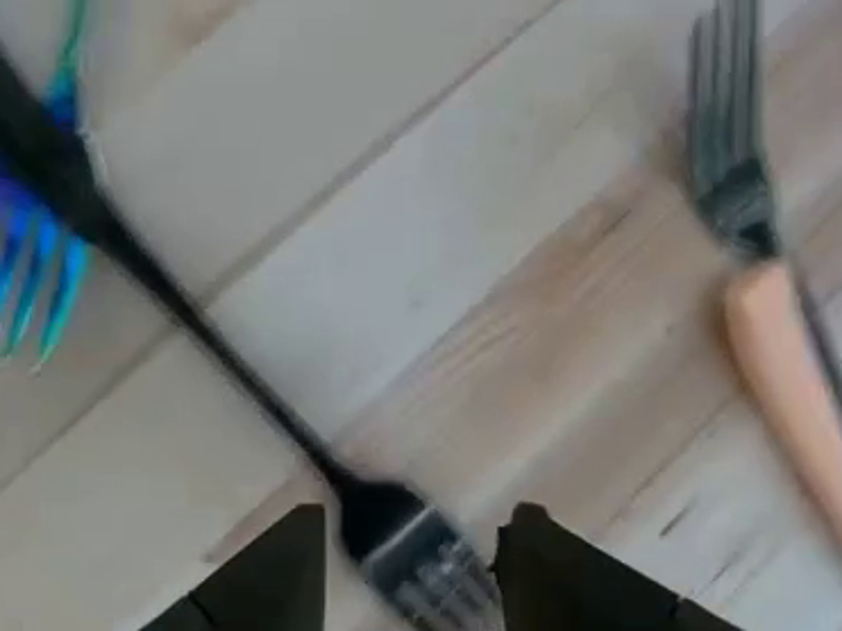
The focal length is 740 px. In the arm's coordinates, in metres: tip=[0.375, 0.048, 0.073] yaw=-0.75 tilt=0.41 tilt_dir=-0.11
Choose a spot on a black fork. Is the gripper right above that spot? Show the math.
Black fork: pixel (391, 525)
Spot straight below the gripper: (285, 456)
Offset right in the image ≈ 0.026 m
Offset up in the image ≈ -0.017 m
Image right, in the arm's axes = (cos(yaw), sin(yaw)) = (cos(-0.75), sin(-0.75)) = (0.732, -0.682)
Image up, in the arm's axes = (-sin(yaw), cos(yaw)) = (0.682, 0.732)
Move = offset right × image right + offset up × image up = 0.026 × (0.732, -0.682) + (-0.017) × (0.682, 0.732) = (0.007, -0.030) m
Goal = tip + move = (0.375, 0.048) + (0.007, -0.030) = (0.382, 0.018) m
Distance to move = √(0.007² + (-0.030)²) = 0.031 m
Lined up (within 0.02 m)? 0.031 ≥ 0.02, so no
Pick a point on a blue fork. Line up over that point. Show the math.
Blue fork: pixel (21, 219)
Spot straight below the gripper: (285, 456)
Offset right in the image ≈ -0.056 m
Offset up in the image ≈ 0.053 m
Image right, in the arm's axes = (cos(yaw), sin(yaw)) = (cos(-0.75), sin(-0.75)) = (0.732, -0.682)
Image up, in the arm's axes = (-sin(yaw), cos(yaw)) = (0.682, 0.732)
Move = offset right × image right + offset up × image up = -0.056 × (0.732, -0.682) + 0.053 × (0.682, 0.732) = (-0.005, 0.077) m
Goal = tip + move = (0.375, 0.048) + (-0.005, 0.077) = (0.370, 0.125) m
Distance to move = √((-0.005)² + 0.077²) = 0.077 m
Lined up before the move (within 0.02 m)? 0.077 ≥ 0.02, so no
